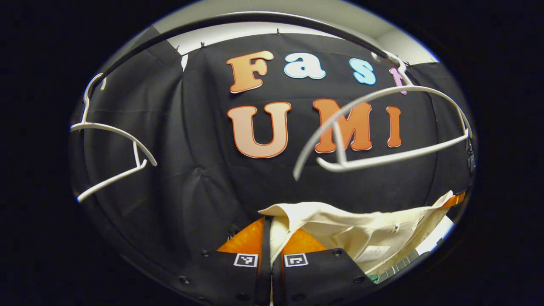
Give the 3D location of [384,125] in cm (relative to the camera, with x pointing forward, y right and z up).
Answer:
(60.1, 69.3, 20.5)

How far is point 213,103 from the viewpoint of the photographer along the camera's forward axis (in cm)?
65.9

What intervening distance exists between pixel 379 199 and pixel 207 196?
118.7cm

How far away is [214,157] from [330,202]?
2.531 ft

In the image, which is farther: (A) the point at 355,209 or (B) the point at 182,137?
(A) the point at 355,209

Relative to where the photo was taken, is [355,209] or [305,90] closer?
[305,90]

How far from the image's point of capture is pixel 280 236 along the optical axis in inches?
3.77

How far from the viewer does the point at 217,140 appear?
723mm

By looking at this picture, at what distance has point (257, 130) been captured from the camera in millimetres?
675

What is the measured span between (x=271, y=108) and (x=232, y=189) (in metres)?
0.590

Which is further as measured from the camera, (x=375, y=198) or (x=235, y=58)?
(x=375, y=198)

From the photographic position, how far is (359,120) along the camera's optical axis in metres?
0.603

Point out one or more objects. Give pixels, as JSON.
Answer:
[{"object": "bare white plastic hanger", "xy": [391, 158]}, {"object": "black rail", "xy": [238, 19]}]

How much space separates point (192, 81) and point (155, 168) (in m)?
0.605

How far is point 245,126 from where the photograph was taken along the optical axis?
0.664m

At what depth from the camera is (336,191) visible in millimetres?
737

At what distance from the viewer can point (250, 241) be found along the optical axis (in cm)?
8.7

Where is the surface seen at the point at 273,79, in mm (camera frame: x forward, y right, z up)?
(610, 8, 446)
